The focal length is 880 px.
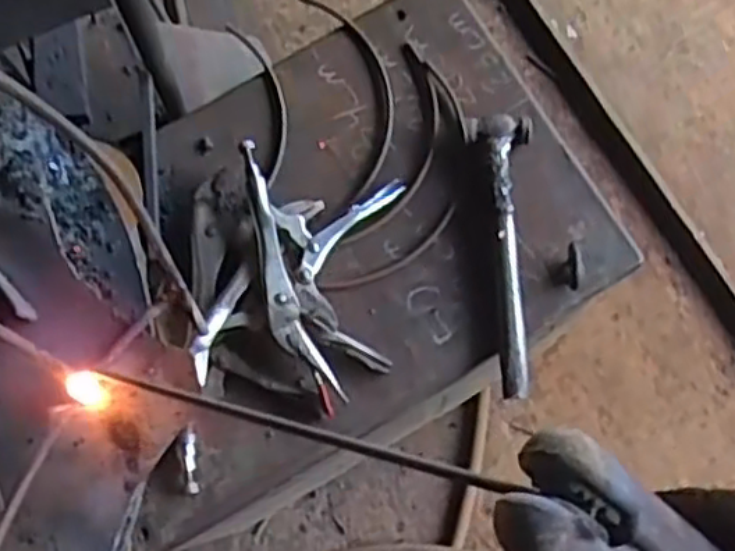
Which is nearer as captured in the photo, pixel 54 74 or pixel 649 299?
pixel 54 74

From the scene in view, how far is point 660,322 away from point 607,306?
79 mm

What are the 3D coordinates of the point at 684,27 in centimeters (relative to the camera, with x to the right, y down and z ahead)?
(52.5, -41.2, 144.7)

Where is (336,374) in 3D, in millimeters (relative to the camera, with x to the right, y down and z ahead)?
(-25, 80, 711)

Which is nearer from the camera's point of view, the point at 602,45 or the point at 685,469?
the point at 685,469

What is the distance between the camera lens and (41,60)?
3.678ft

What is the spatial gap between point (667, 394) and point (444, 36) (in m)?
0.67

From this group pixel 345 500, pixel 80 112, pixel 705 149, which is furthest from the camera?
pixel 705 149

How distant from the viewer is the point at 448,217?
29.76 inches

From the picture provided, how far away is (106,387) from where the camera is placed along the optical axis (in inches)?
15.47

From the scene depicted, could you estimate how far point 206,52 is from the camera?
122.3 centimetres

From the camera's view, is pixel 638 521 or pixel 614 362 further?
pixel 614 362

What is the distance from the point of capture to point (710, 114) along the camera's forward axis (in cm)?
138.6

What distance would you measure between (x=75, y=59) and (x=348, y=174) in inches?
20.59

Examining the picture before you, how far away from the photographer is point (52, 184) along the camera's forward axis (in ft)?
1.48

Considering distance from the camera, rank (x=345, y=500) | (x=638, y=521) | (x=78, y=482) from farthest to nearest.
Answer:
(x=345, y=500) → (x=78, y=482) → (x=638, y=521)

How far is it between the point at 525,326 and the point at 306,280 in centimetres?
18.2

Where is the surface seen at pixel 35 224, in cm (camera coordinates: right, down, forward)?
(-16.0, -2.5, 43.1)

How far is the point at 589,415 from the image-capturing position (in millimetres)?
1231

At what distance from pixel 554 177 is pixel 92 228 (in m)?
0.43

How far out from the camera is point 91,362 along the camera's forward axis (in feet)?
1.30

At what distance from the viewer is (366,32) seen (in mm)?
800

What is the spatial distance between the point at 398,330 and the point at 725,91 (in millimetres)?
932
